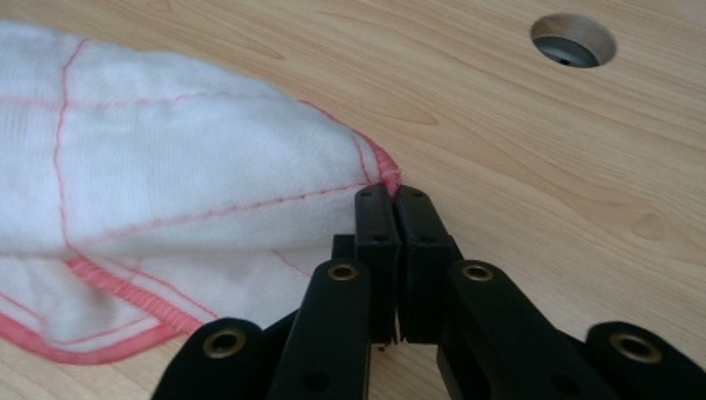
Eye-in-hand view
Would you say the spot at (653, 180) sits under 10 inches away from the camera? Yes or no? yes
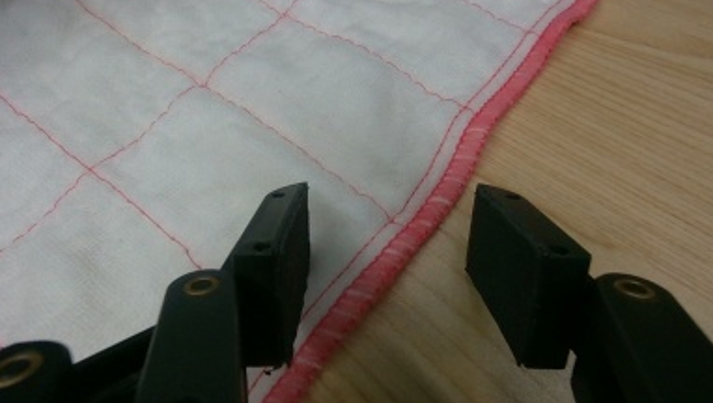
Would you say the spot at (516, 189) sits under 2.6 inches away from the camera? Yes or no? no
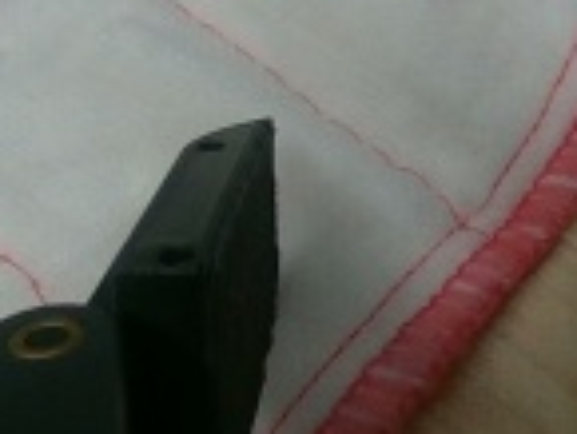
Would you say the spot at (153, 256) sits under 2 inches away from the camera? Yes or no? no
